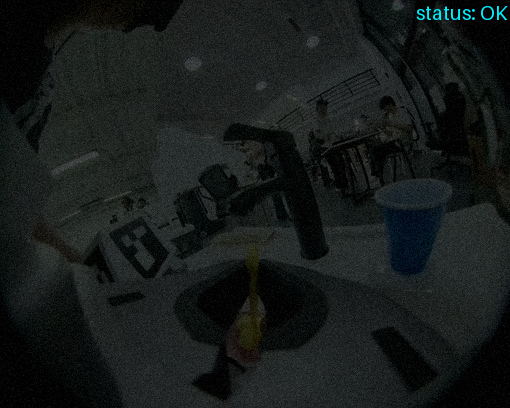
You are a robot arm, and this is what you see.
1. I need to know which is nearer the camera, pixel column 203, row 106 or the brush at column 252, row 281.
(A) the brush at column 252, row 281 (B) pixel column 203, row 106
(A) the brush at column 252, row 281
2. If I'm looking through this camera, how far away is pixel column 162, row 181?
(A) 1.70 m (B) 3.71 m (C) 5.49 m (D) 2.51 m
(D) 2.51 m
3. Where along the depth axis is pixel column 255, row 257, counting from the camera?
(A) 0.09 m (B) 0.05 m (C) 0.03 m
(A) 0.09 m
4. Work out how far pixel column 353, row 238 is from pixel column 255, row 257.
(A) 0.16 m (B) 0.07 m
(A) 0.16 m
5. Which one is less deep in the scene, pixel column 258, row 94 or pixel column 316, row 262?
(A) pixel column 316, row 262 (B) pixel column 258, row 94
(A) pixel column 316, row 262
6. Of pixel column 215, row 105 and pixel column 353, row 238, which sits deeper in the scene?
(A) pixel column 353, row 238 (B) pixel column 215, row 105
(B) pixel column 215, row 105
